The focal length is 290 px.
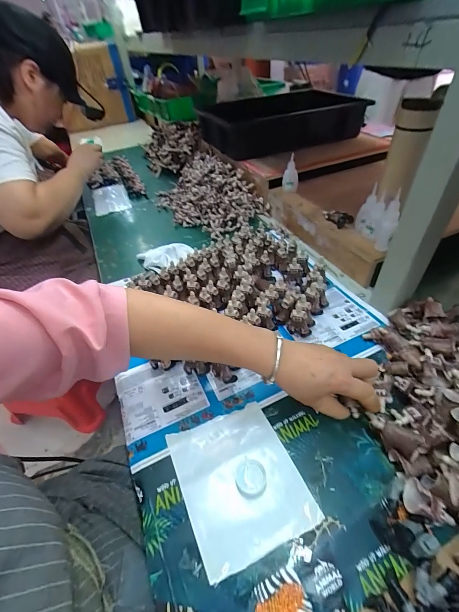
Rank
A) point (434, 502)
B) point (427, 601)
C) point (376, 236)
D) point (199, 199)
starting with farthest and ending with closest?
point (199, 199), point (376, 236), point (434, 502), point (427, 601)

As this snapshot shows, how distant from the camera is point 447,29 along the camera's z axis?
0.998 feet

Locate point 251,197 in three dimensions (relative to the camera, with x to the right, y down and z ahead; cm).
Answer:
(5.6, -27.9, 75.2)

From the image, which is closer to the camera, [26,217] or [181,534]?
[181,534]

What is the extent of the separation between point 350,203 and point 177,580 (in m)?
0.736

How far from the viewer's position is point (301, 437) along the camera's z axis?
13.77 inches

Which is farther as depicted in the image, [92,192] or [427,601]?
[92,192]

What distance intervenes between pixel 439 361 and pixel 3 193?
0.843 meters

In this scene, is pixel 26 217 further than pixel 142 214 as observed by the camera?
No

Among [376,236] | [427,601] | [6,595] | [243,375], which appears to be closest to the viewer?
[6,595]

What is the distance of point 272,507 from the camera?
0.984 ft

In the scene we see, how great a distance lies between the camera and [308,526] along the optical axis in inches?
11.32

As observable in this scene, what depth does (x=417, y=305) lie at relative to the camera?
0.436 m

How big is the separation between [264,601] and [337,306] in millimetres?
390

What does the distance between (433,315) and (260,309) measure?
9.31 inches

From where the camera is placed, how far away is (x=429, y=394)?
1.087ft

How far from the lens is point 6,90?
73.6cm

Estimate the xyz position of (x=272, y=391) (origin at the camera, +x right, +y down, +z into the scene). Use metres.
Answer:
(0.059, 0.115, 0.395)

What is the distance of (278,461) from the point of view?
1.080 feet

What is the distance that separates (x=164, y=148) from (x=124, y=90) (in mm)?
996

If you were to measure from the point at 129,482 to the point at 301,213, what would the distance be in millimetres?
581

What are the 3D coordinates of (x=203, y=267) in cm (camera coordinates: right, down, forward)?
(-4.7, -7.0, 53.9)

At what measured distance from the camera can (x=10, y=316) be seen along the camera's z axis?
24.3 cm
